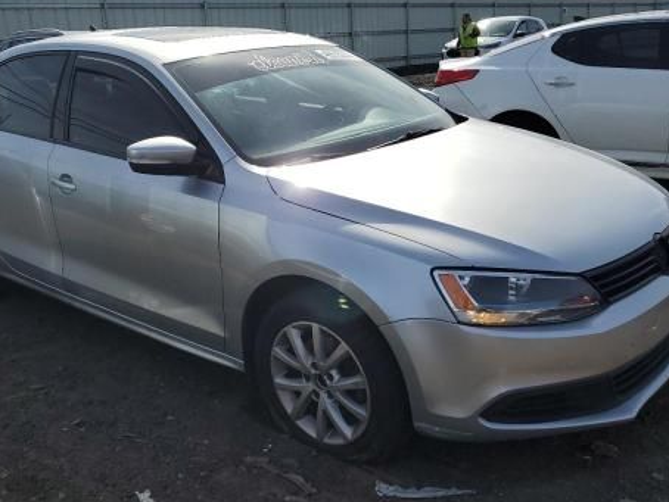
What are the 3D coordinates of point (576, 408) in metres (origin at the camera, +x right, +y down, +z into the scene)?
(0.86, 0.56, 2.78)

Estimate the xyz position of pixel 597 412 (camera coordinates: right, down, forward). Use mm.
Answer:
(937, 577, 2805)

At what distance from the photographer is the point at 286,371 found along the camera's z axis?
318 cm

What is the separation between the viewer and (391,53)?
83.4ft

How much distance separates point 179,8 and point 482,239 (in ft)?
61.7

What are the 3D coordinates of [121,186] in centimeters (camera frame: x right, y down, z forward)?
(-99, -30, 362)

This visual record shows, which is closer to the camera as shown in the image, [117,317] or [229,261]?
[229,261]

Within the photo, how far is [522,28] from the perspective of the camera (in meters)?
21.2

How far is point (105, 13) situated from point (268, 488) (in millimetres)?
17848

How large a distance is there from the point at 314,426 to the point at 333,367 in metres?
0.33

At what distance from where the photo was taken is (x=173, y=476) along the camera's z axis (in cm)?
309

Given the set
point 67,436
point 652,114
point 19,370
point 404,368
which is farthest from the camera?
point 652,114

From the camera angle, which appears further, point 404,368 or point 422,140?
point 422,140

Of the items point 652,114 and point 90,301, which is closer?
point 90,301

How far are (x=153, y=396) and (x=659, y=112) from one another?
474cm

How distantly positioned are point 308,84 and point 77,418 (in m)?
1.94

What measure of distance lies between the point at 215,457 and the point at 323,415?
50 cm

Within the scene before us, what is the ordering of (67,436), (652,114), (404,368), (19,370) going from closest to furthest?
(404,368) < (67,436) < (19,370) < (652,114)

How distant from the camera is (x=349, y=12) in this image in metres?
23.8

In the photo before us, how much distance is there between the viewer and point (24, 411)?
12.0 ft

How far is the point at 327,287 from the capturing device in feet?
9.60

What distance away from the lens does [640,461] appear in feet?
9.96

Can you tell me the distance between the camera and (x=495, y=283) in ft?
8.72
